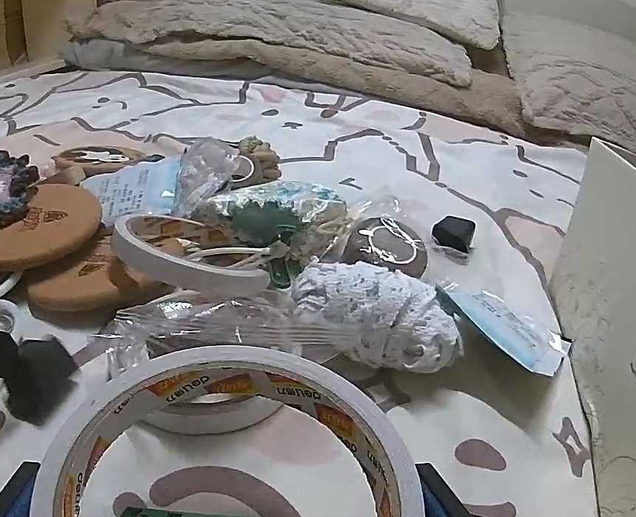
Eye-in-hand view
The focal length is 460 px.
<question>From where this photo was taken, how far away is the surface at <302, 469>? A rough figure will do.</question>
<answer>Approximately 16 centimeters.</answer>
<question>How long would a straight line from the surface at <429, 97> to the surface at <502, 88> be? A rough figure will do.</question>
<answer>16 centimeters</answer>
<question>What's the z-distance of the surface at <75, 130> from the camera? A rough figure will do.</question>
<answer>It's about 48 centimeters away.</answer>
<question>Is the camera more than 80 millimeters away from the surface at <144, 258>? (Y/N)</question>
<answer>Y</answer>
